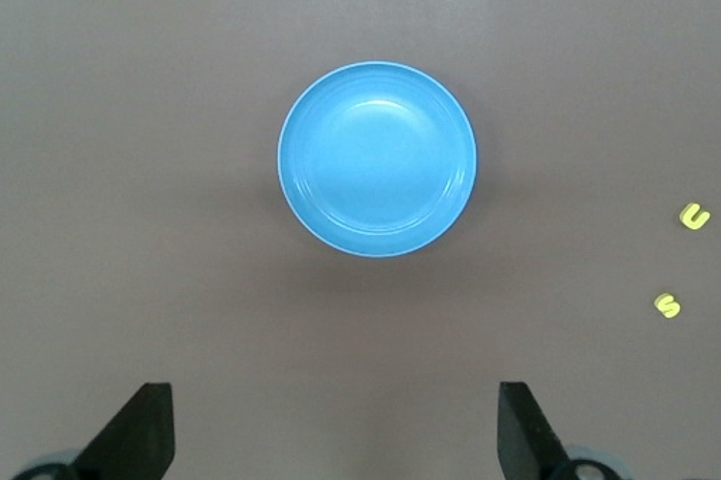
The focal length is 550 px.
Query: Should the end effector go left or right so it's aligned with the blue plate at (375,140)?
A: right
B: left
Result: A: right
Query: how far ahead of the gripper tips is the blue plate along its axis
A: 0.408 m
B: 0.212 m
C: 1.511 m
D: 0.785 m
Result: A: 0.408 m
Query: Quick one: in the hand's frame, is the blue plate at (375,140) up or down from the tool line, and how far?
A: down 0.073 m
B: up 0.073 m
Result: B: up 0.073 m
